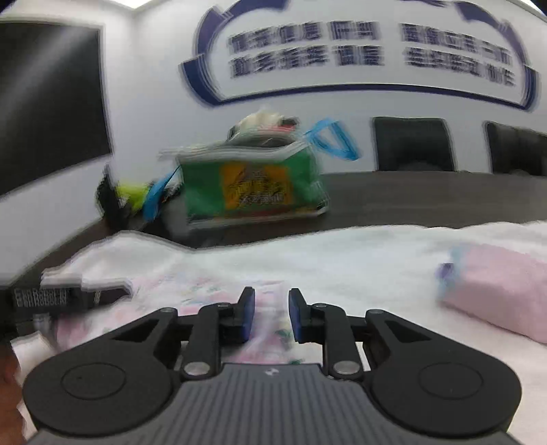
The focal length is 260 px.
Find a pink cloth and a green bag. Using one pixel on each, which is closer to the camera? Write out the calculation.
Pink cloth: pixel (475, 275), depth ~ 16.7 cm
Green bag: pixel (259, 175), depth ~ 42.3 cm
Depths: 16.7 < 42.3
Answer: pink cloth
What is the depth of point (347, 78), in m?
1.880
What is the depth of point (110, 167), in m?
1.886
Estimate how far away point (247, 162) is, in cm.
41.5
